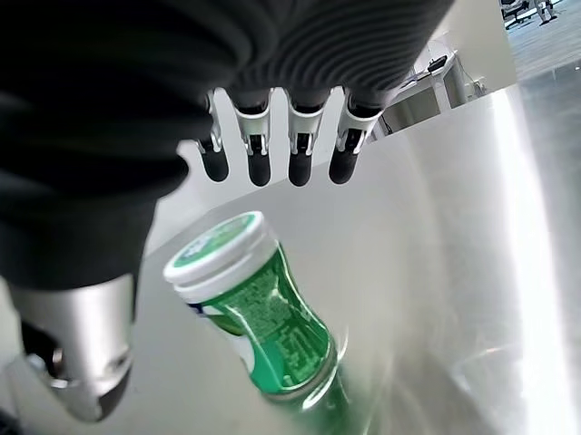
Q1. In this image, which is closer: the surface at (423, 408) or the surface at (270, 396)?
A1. The surface at (423, 408) is in front.

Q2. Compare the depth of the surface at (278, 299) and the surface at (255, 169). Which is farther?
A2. The surface at (255, 169), by depth.

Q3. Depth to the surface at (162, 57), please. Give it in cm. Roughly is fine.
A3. It's roughly 4 centimeters from the lens.

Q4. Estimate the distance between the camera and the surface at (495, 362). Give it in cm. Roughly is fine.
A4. Roughly 12 centimeters from the viewpoint.

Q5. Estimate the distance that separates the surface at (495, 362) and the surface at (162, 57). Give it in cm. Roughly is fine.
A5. It's about 16 centimeters.

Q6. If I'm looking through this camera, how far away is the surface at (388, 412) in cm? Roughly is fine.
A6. I'd say 13 centimeters.

